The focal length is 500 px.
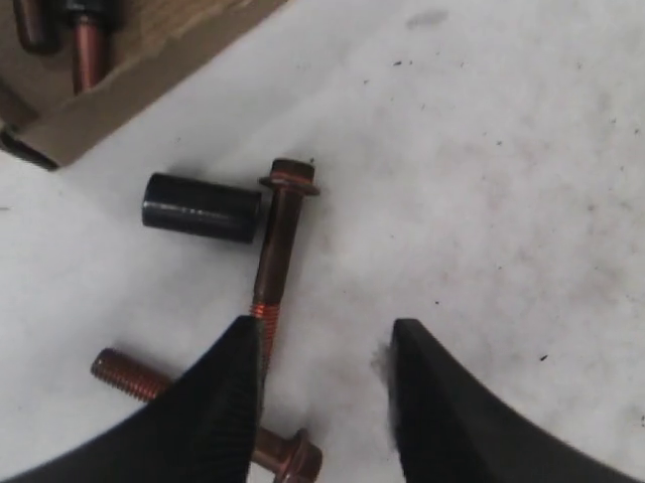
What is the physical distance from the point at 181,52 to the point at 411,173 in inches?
3.47

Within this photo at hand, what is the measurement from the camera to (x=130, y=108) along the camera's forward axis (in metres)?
0.16

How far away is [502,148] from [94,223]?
14.8cm

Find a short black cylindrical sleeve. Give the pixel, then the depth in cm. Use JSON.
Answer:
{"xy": [200, 208], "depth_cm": 15.2}

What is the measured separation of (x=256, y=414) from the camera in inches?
4.30

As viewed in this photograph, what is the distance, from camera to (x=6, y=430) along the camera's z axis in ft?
0.49

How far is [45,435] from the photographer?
0.15m

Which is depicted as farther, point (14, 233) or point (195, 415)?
point (14, 233)

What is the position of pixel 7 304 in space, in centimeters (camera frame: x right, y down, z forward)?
(-9.7, 2.6, 15.4)

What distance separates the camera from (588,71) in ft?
0.66

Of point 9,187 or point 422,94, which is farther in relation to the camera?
point 422,94

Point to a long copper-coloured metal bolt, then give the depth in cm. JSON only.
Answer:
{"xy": [278, 235], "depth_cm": 15.9}

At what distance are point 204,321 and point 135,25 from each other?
0.10 m

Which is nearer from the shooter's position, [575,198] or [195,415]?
[195,415]

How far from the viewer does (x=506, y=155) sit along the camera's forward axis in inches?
7.48

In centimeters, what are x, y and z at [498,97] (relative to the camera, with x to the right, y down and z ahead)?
(6.7, -4.7, 19.3)

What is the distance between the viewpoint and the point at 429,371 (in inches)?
3.54

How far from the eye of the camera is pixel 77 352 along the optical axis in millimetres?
156

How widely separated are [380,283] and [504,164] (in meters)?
0.07
